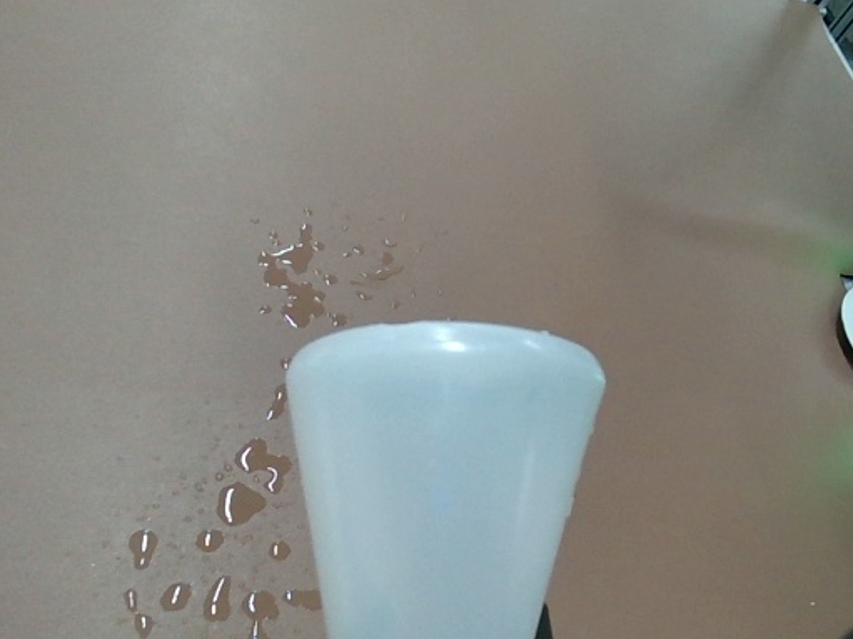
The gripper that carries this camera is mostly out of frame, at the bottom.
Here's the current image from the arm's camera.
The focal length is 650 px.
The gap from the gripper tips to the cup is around 2.6 inches.
